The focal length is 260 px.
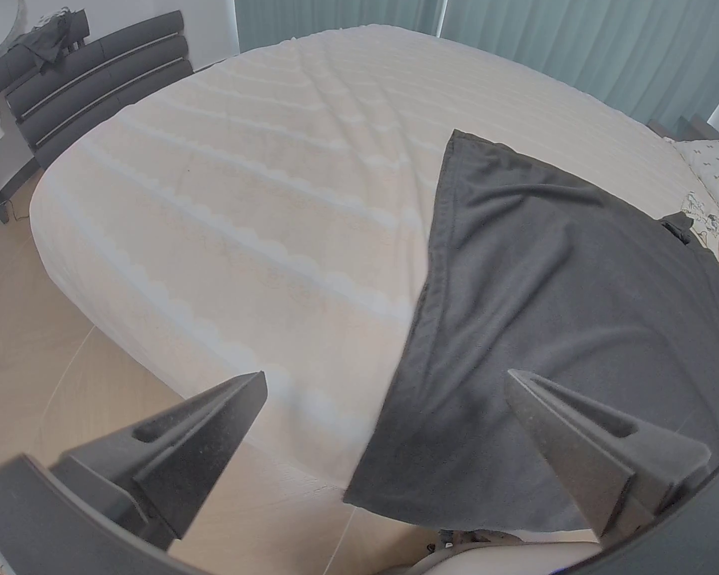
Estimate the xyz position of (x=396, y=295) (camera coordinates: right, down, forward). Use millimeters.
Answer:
(26, 6, 182)

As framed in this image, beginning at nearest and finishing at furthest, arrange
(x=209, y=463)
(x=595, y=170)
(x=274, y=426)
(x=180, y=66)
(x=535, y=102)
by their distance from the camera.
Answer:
(x=209, y=463) → (x=274, y=426) → (x=595, y=170) → (x=535, y=102) → (x=180, y=66)

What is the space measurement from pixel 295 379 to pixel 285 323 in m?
0.037

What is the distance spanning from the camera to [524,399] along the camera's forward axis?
0.252 ft

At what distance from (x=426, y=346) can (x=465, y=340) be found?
0.028 metres

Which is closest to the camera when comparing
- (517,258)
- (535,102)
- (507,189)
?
(517,258)

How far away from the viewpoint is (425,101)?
360 millimetres

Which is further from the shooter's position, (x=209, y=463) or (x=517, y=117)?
(x=517, y=117)

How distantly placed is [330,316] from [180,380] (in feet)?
0.389

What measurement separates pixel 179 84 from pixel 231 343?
530 mm

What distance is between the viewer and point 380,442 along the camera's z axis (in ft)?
0.431

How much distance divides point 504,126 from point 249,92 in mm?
438

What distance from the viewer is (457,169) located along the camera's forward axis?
0.815 feet

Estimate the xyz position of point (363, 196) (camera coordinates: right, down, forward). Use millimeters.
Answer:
(3, -84, 230)

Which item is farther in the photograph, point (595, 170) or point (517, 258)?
point (595, 170)

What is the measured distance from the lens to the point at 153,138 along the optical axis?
26.7 centimetres

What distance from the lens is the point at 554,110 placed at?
0.448m

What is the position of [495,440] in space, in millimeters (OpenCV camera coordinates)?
(78, 94, 133)

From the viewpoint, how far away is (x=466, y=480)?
0.405 ft

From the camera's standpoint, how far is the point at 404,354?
155 mm

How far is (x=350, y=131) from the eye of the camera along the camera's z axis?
0.285 m

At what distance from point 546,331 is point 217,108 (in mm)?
493

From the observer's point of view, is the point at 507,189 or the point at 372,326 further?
the point at 507,189
